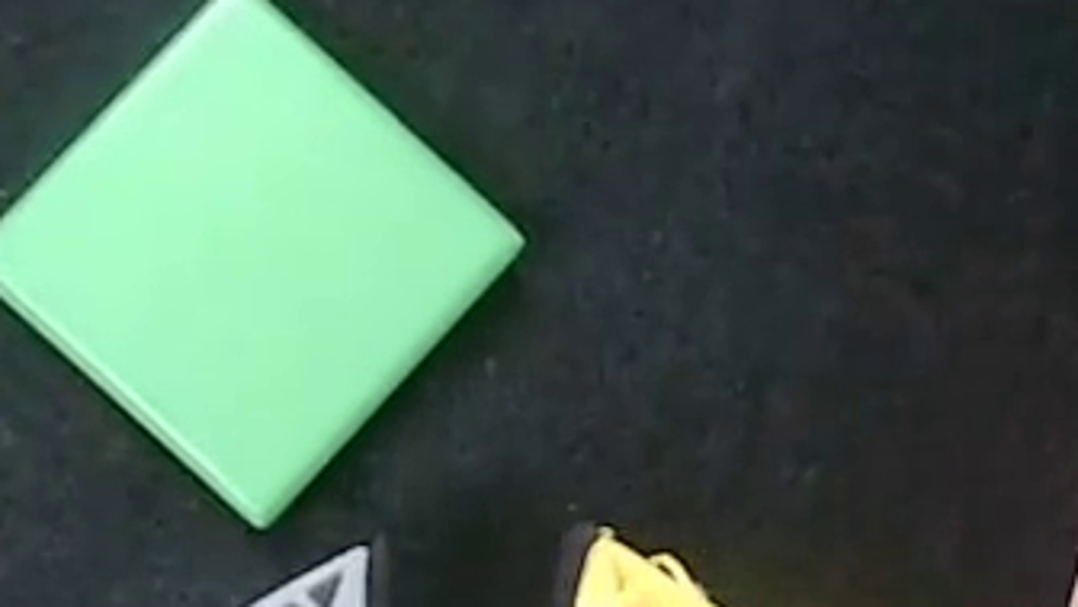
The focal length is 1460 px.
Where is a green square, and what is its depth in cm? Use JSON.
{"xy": [242, 248], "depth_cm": 12.7}
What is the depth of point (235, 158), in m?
0.127
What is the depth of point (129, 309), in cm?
12.6
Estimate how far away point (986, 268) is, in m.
0.144
